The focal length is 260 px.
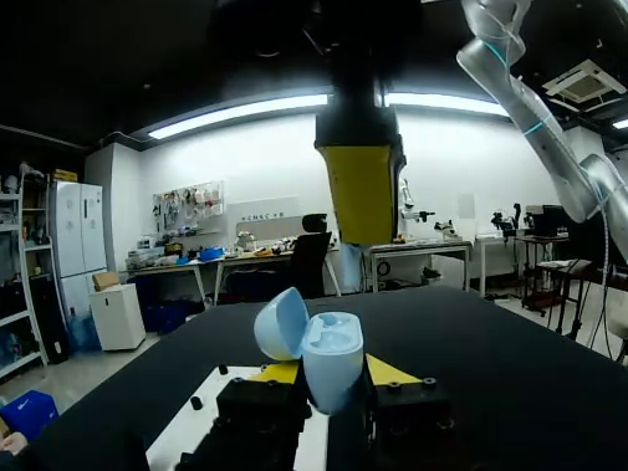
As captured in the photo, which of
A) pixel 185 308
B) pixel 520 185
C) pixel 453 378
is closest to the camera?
pixel 453 378

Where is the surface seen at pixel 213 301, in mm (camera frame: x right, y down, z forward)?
(-1110, 694, 2652)

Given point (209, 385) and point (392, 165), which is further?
point (209, 385)

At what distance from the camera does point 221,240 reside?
3.145 m

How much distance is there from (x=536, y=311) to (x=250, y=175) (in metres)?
3.639

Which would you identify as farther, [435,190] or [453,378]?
[435,190]

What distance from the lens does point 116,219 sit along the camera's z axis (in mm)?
2811

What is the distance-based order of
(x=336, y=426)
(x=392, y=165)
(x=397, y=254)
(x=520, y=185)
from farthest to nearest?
(x=520, y=185) → (x=397, y=254) → (x=336, y=426) → (x=392, y=165)

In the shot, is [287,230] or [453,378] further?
[287,230]

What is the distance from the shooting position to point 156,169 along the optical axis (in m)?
3.306

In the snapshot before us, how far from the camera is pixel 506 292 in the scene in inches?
103.75

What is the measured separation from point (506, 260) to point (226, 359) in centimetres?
365.4

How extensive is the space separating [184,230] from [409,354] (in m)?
3.397

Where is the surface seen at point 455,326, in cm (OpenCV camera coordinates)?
(24.2, 15.3, 38.2)

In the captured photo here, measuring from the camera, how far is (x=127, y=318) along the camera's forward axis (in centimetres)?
197.0

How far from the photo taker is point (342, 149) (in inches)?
3.14

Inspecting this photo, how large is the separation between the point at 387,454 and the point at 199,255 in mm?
3232

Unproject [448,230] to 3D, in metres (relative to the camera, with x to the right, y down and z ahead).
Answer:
(1.265, -0.066, 2.259)

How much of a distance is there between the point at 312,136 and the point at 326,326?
3.279 m

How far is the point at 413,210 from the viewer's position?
2.898m

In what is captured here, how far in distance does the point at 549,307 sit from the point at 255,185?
3.706m

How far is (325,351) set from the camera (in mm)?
94

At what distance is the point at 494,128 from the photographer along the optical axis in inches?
113.97
